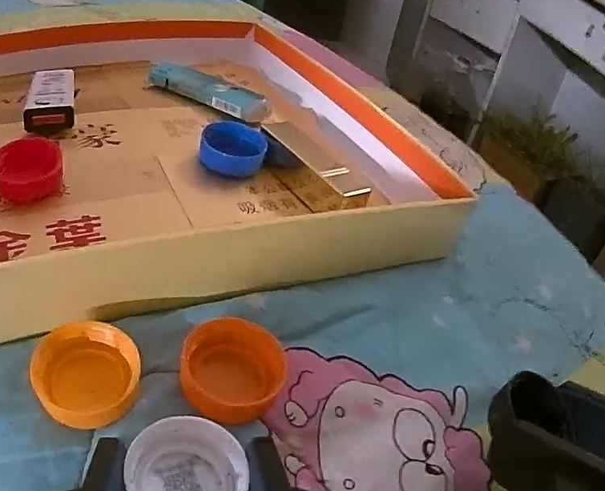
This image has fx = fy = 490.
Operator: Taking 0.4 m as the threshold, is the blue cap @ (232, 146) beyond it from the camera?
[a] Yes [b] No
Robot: b
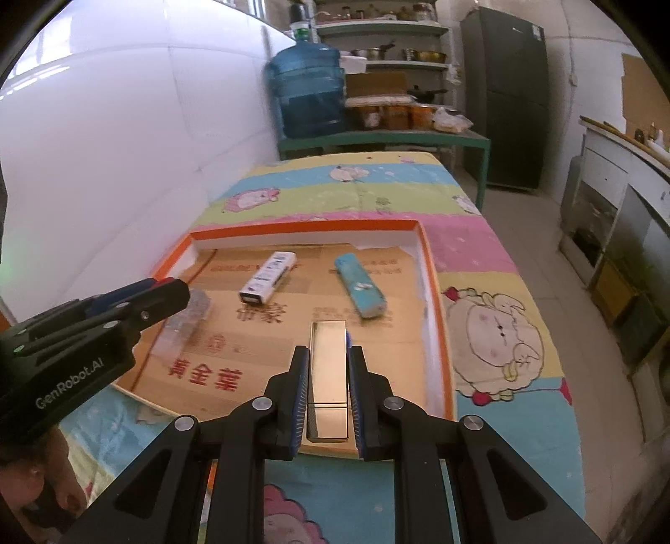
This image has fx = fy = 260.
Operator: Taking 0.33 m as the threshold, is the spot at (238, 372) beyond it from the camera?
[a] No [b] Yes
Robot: a
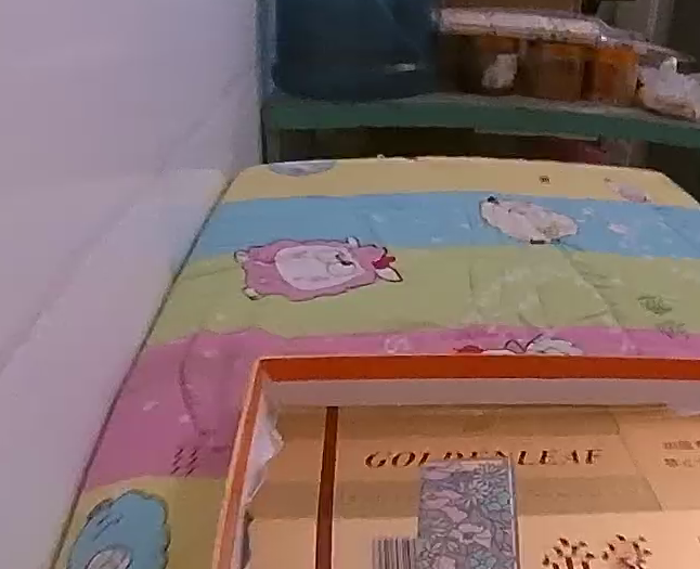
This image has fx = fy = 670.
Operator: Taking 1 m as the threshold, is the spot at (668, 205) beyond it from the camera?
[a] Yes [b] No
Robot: b
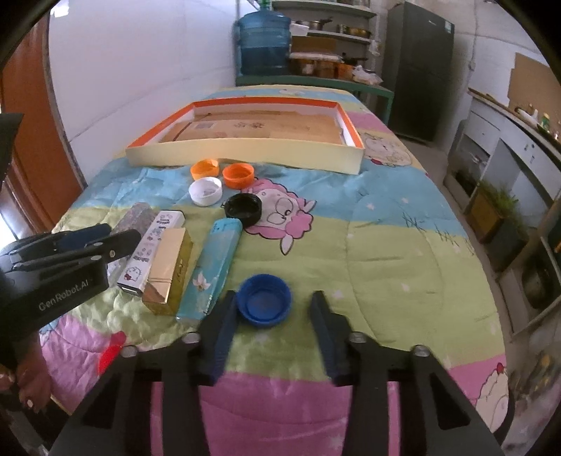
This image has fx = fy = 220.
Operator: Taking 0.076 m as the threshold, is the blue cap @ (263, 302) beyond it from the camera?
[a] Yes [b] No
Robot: a
